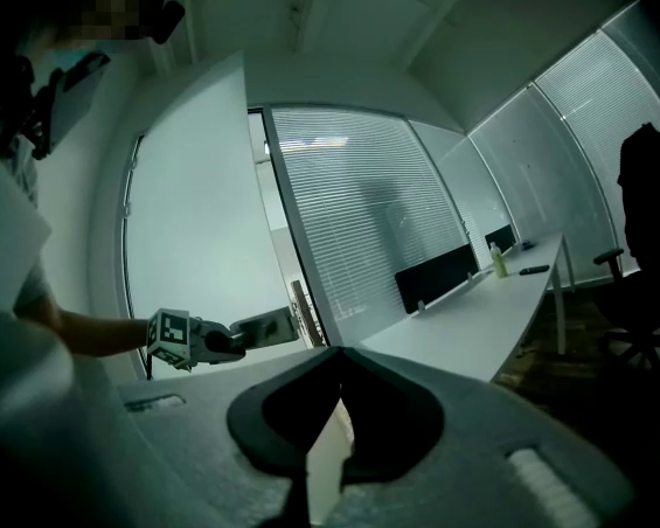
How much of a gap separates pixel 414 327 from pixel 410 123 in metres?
1.734

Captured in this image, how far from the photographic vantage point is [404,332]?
710 millimetres

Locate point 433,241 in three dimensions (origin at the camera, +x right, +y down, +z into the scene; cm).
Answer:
(69.0, -15.0, 105.0)

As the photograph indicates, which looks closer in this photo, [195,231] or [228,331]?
[228,331]

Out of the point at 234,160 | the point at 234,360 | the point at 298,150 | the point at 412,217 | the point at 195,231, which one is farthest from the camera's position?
the point at 412,217

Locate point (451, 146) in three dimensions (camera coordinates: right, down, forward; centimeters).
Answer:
(126.0, -123.5, 138.4)

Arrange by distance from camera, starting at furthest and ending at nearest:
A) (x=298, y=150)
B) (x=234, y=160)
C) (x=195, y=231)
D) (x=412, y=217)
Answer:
(x=412, y=217) → (x=298, y=150) → (x=234, y=160) → (x=195, y=231)

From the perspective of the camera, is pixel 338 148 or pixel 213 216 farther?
pixel 338 148

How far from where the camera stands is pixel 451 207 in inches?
45.95

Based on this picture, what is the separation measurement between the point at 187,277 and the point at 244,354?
568 millimetres

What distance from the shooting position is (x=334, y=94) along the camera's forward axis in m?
1.090

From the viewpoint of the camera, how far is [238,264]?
74.3 cm

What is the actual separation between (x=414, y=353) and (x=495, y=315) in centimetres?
32.7

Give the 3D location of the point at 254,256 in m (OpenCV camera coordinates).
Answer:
(-0.343, -0.033, 0.766)

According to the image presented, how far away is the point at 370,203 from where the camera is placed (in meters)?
0.976

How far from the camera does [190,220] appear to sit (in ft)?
2.351

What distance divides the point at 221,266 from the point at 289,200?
444 millimetres

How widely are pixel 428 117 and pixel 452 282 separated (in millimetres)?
1776

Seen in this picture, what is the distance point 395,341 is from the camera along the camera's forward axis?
659 mm

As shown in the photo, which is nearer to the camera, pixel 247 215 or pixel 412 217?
pixel 247 215

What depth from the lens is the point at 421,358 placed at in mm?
469

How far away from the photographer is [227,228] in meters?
0.755

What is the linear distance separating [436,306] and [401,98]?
205.0 centimetres
